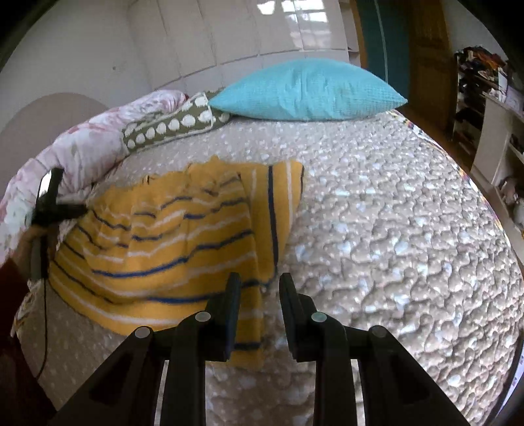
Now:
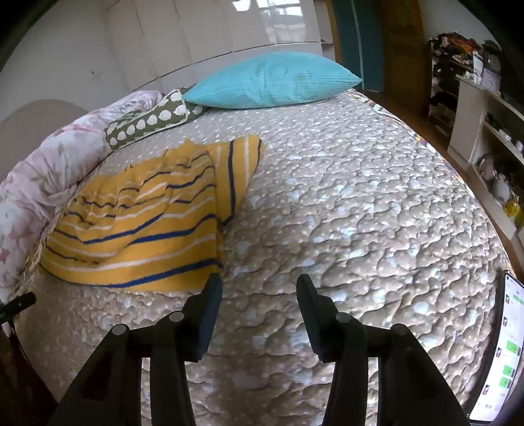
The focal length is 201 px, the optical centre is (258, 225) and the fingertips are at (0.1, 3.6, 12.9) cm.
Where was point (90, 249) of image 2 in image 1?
[99, 279]
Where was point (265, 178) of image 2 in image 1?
[311, 220]
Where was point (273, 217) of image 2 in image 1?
[322, 276]
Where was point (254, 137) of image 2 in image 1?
[295, 161]
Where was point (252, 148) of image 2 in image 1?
[295, 178]
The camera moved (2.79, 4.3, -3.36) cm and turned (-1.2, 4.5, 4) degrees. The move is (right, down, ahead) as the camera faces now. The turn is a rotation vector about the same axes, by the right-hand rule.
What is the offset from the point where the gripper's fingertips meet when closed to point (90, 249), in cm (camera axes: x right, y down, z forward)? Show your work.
Match in image 1: (99, 279)
Lens distortion: too large to triangulate
Depth by eye: about 18.8 cm
Right of the camera: about -21.4 cm
Down from the camera: about 3.1 cm
From the fingertips = (right, down, depth) - fingertips = (-21.4, 3.1, 18.8) - (0.1, 3.6, 12.9) = (-21.5, -0.5, 5.9) cm
Between the fingers? no
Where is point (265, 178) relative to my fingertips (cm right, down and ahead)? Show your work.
Match in image 1: (311, 220)
Lens distortion: small
With the camera's turn undone = (311, 220) rotated by (1.2, -4.5, -4) degrees = (294, 213)
Disparity in y = 213 - 178 = 35 px
Pixels from centre = 213 - 225 = -12 px
Depth = (focal length * move down - pixels from centre * move ahead) / disparity = (201 * 4.3 - (-12) * (-3.36)) / 35 = (864.3 - 40.32) / 35 = 823.98 / 35 = 23.5 cm
Right of the camera = (x - centre x) * depth / focal length = (265 - 258) * 23.5 / 201 = 0.8 cm
Down from the camera = (y - centre y) * depth / focal length = (178 - 225) * 23.5 / 201 = -5.5 cm
From the fingertips = (right, down, depth) - fingertips = (0.8, -5.5, 23.5) - (0.1, 3.6, 12.9) = (0.7, -9.1, 10.6) cm
Between the fingers? no
